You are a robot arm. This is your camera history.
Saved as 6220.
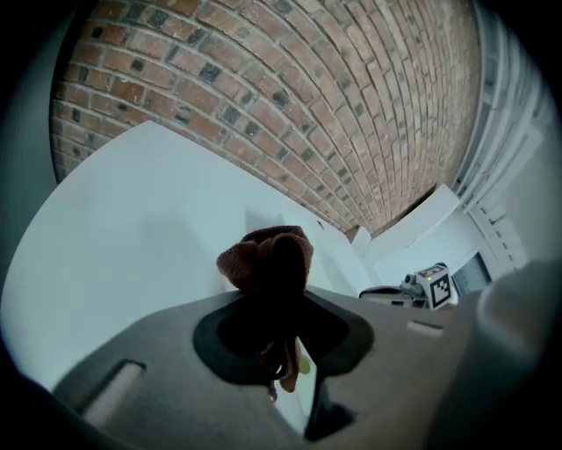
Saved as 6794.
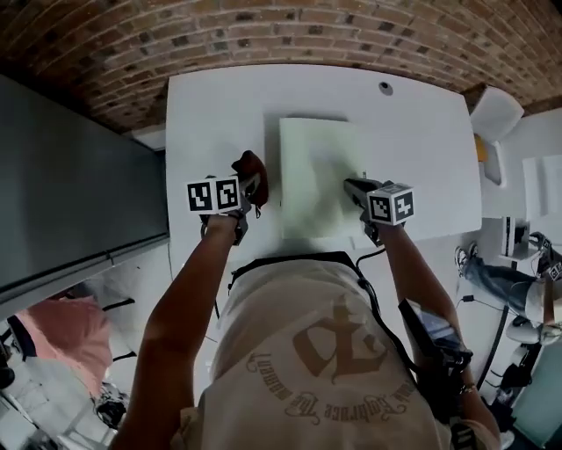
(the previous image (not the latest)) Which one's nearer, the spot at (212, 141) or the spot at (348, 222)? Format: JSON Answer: {"value": "spot at (212, 141)"}
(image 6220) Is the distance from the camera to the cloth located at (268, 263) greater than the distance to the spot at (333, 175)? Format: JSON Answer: {"value": false}
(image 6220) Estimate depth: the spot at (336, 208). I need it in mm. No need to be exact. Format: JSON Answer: {"value_mm": 730}
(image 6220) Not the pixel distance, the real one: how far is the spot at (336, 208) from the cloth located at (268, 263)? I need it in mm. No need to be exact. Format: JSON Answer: {"value_mm": 732}
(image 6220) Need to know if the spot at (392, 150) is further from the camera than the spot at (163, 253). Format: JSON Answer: {"value": true}
